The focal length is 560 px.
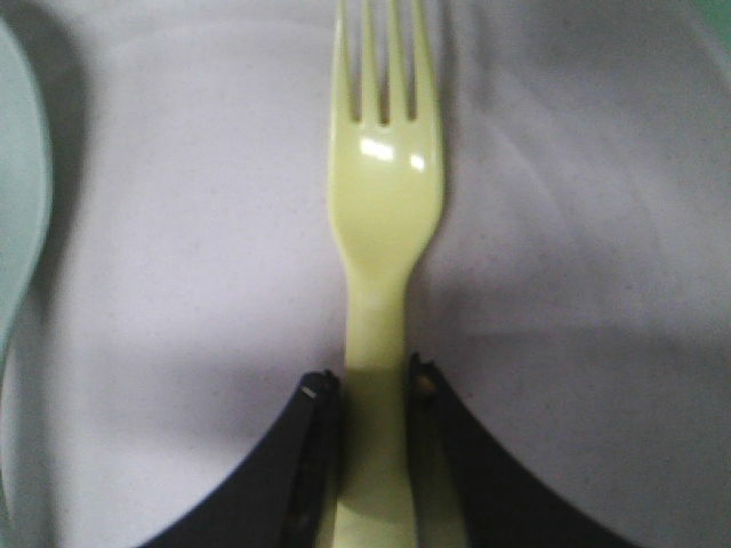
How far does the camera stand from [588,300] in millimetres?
125

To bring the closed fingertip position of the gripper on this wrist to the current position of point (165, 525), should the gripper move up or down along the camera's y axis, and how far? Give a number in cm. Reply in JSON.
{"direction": "down", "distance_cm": 3.2}

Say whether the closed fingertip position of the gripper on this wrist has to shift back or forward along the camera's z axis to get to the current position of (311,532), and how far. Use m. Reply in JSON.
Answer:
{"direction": "back", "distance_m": 0.047}

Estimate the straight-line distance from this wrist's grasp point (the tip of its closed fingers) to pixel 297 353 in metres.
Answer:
0.03

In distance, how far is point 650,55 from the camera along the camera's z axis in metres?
0.12

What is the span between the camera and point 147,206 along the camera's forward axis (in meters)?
0.13

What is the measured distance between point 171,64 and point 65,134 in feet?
0.10

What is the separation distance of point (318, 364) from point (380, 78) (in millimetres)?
66

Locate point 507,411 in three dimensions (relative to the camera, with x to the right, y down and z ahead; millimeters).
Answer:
(33, 34, 128)

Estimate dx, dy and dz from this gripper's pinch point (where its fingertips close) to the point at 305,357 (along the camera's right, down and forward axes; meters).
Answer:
(-0.016, -0.009, 0.015)

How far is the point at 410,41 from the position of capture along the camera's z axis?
0.12m

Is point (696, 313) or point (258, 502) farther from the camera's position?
point (696, 313)

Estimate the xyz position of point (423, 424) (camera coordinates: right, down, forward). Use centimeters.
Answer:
(1.0, 2.7, 9.2)

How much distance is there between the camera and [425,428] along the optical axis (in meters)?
0.09

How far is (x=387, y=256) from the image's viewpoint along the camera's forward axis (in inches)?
4.64

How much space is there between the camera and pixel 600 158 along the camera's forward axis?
0.12m

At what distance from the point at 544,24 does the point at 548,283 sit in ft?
0.18

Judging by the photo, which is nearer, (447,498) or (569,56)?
(447,498)

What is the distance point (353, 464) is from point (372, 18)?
92mm

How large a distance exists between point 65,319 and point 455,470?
0.339 ft

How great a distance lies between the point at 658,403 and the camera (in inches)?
4.94

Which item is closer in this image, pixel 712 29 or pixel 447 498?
pixel 447 498

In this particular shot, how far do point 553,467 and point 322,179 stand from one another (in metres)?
0.08

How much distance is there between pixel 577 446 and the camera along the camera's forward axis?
12.8 centimetres

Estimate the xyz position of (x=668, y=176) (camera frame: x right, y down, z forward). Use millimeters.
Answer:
(66, -18, 122)
